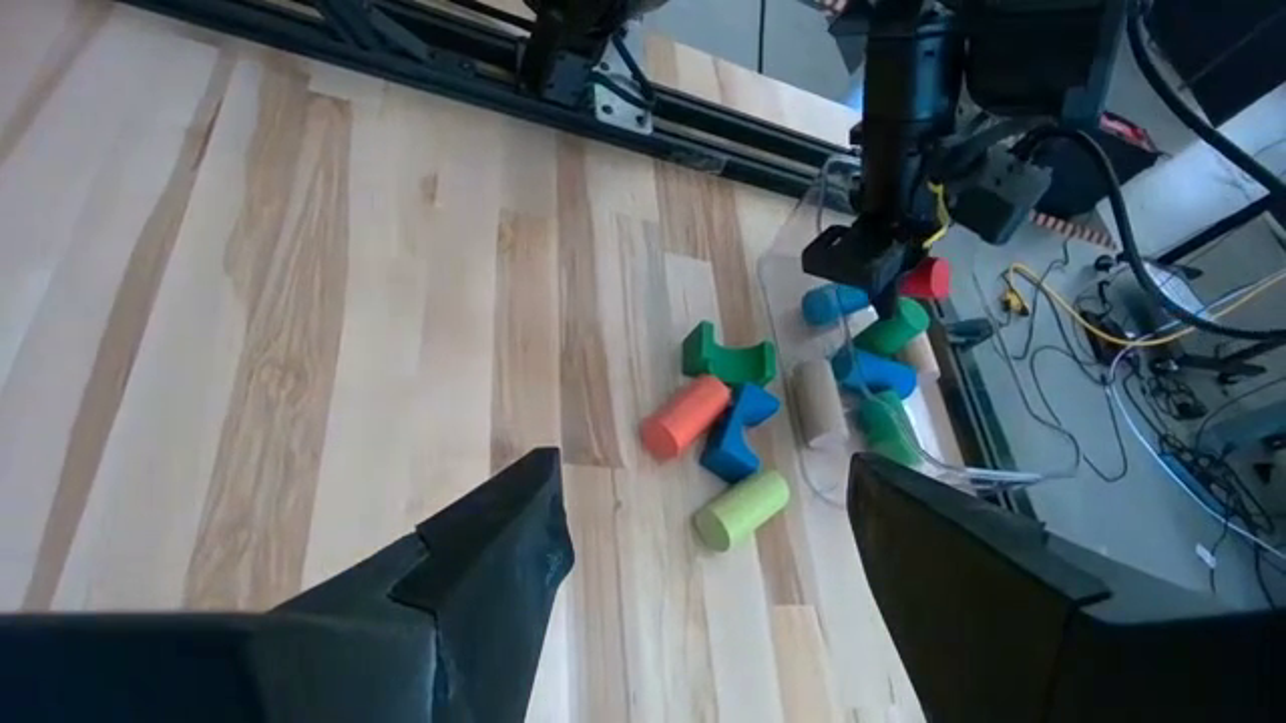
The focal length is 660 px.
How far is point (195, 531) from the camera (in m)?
0.296
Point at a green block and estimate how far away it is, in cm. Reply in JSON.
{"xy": [738, 364], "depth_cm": 47.3}
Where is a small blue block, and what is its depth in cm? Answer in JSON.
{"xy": [730, 458], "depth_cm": 42.0}
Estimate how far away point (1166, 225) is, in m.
3.310
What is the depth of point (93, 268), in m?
0.330
